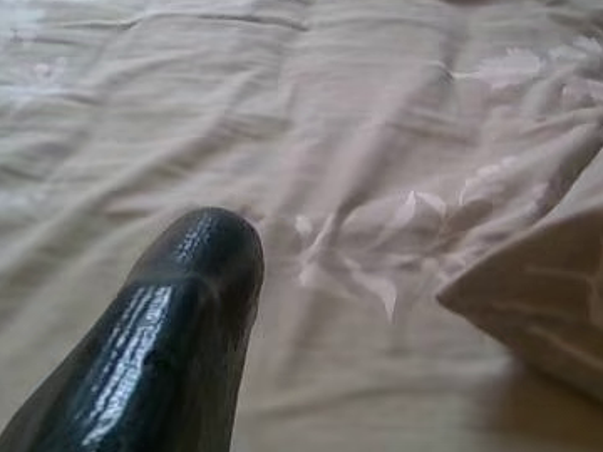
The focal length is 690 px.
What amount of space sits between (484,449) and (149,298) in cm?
28.7

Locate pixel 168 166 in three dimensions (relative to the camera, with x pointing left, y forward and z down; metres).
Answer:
(0.089, 0.464, -0.040)

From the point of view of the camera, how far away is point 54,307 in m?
0.39

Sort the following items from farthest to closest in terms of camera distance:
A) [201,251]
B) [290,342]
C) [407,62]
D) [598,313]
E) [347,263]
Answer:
[407,62]
[347,263]
[290,342]
[598,313]
[201,251]

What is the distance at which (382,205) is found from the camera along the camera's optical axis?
1.413 ft

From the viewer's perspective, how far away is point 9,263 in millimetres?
413

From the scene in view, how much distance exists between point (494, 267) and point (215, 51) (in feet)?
1.09

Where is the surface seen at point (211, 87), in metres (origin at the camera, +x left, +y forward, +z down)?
(0.068, 0.524, -0.106)

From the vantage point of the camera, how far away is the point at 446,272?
393 mm

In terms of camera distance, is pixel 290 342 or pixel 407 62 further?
pixel 407 62

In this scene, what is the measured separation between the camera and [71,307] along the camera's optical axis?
1.280ft

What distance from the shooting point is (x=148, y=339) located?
68mm

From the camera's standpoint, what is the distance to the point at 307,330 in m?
0.37

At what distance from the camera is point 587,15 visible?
578mm

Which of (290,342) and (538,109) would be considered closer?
(290,342)

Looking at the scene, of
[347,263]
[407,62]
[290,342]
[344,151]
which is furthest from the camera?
[407,62]

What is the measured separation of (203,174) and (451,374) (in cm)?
21.3

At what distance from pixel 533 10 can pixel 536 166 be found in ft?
0.72

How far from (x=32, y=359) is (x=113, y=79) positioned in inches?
9.68

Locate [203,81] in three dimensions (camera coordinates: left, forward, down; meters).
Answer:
(0.076, 0.531, -0.112)

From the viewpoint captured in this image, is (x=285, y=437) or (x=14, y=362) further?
(x=14, y=362)

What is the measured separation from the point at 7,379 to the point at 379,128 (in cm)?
28.4

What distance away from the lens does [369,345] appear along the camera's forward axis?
36.4cm
